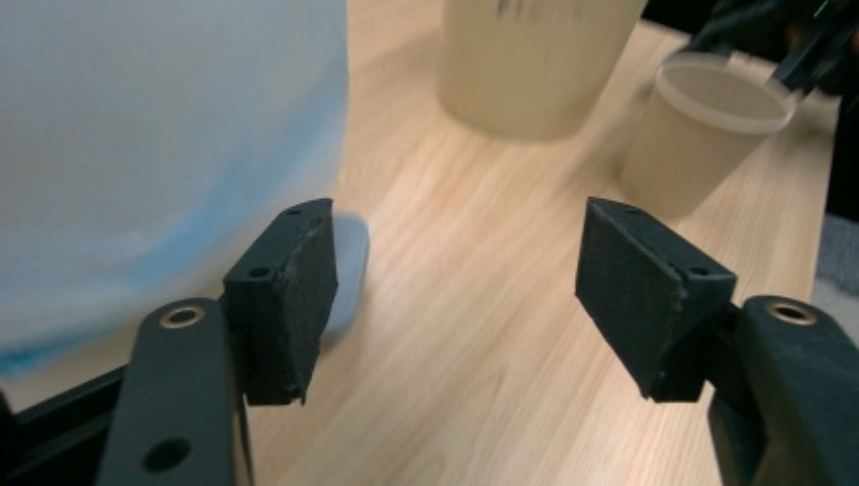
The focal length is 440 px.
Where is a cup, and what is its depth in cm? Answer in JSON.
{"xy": [531, 51], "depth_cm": 28.1}
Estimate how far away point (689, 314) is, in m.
0.075
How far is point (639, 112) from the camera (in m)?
0.381
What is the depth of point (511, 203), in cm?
29.2
